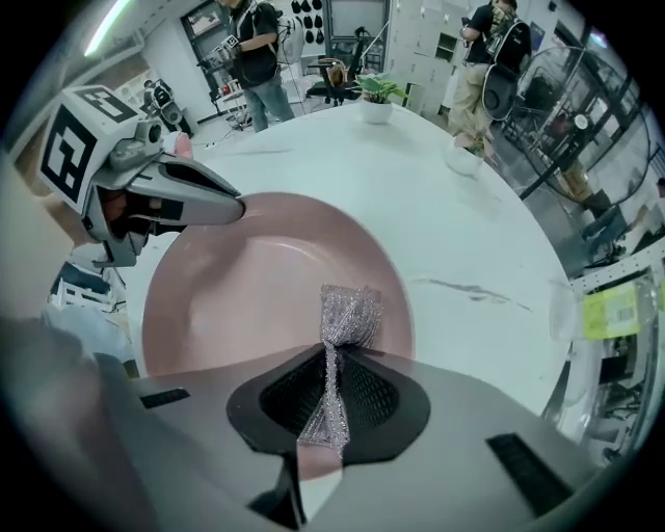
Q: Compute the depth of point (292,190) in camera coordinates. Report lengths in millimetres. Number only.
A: 180
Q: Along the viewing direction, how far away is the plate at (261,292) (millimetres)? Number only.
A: 138
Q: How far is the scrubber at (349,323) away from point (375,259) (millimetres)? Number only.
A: 53
